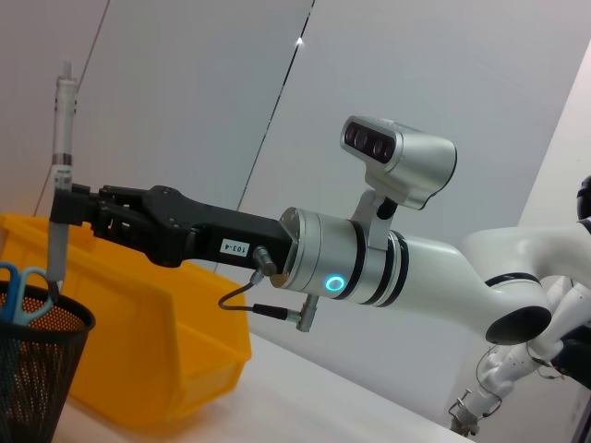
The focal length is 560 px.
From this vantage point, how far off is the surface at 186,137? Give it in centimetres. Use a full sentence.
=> By my estimate, the surface at 186,137 is 70.5 centimeters from the camera.
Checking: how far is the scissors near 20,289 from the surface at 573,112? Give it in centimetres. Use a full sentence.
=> The Euclidean distance from the scissors near 20,289 to the surface at 573,112 measures 245.6 centimeters.
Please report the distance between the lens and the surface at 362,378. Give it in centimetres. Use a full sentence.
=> The z-distance from the camera to the surface at 362,378 is 83.3 centimeters.
